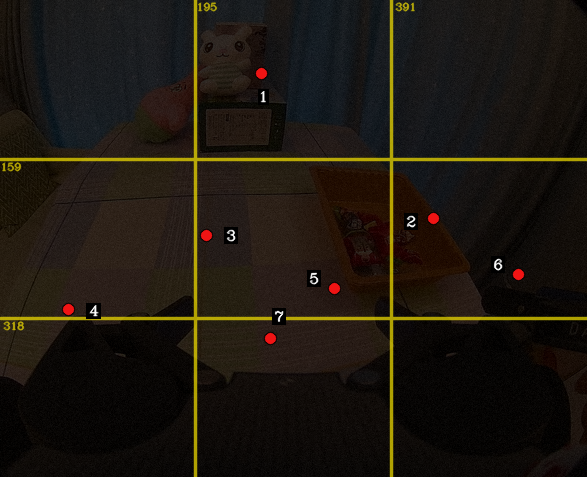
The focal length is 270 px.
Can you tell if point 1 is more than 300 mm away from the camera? Yes
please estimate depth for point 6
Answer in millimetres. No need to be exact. About 921 mm
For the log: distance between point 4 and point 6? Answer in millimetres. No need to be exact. About 1522 mm
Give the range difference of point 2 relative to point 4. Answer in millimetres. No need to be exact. About 151 mm
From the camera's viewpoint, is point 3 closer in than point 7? No
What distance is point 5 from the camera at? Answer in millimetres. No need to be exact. About 386 mm
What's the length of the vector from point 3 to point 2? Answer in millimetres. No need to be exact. About 389 mm
